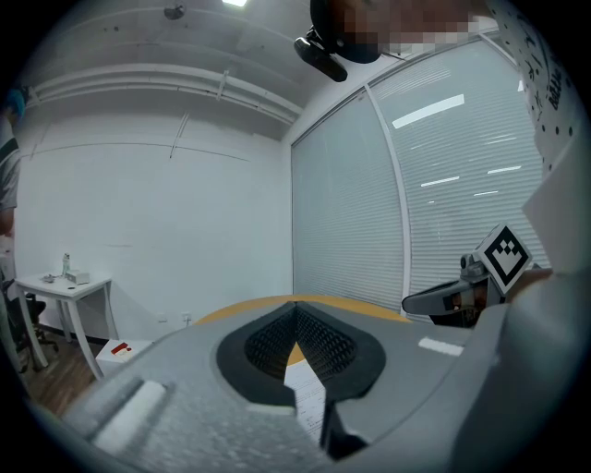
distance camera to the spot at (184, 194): 1.214 m
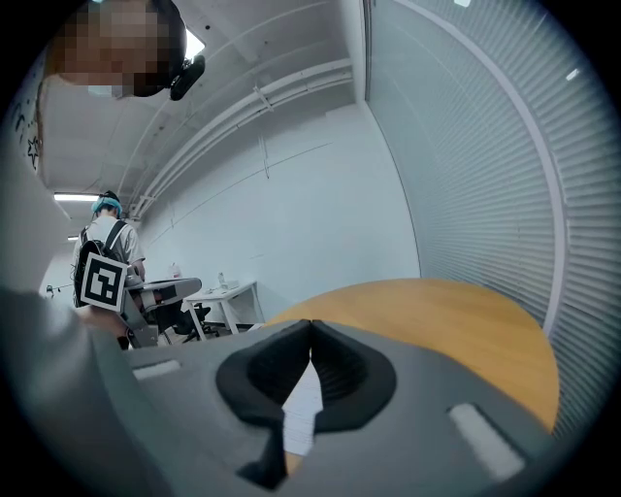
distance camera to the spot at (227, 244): 2.044 m
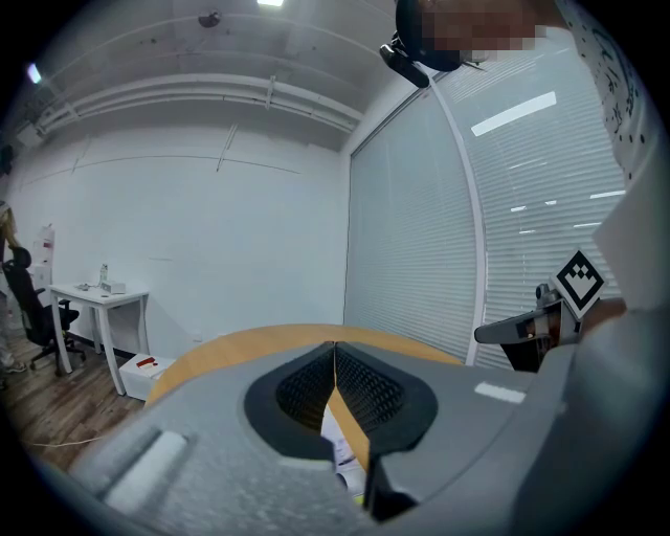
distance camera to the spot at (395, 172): 1.031 m
